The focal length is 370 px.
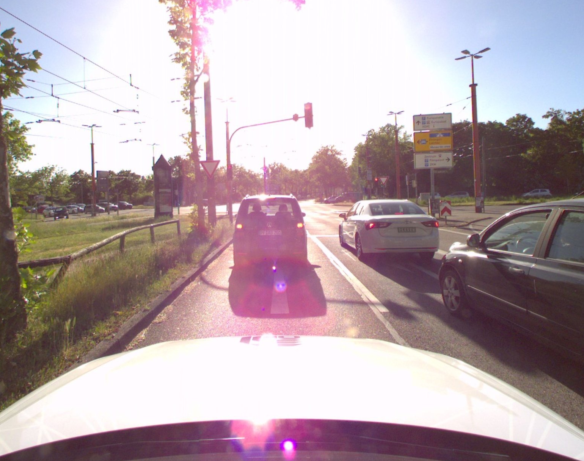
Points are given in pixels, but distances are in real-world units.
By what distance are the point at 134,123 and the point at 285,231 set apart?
1719 centimetres

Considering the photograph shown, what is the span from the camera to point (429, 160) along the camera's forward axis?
2254 cm

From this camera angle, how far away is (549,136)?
6489 centimetres

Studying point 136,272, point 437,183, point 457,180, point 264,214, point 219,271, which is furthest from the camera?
point 437,183

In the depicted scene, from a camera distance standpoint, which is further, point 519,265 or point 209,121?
point 209,121

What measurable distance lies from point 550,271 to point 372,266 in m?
5.23

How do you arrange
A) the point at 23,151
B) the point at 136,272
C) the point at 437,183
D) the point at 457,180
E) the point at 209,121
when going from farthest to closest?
the point at 437,183 > the point at 457,180 > the point at 23,151 > the point at 209,121 > the point at 136,272

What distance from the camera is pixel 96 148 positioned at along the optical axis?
49073mm

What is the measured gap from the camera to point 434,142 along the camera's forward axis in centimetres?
2239

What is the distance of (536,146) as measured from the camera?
64.9m

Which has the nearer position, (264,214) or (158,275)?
(158,275)

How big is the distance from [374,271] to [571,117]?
7464 centimetres

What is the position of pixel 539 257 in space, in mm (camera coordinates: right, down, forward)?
(2228, 224, 3570)

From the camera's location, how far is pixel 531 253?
11.8ft

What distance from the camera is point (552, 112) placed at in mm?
65107

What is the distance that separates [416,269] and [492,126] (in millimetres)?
66941

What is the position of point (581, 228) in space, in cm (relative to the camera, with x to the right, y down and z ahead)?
(248, -3, 340)

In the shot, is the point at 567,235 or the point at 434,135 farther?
the point at 434,135

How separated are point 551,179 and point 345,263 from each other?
68.9 metres

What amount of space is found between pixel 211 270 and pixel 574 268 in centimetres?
621

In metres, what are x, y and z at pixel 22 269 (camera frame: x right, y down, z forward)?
(-2.76, 0.40, 3.61)

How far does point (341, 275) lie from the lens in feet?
24.4

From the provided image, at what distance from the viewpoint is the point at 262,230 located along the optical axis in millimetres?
8192
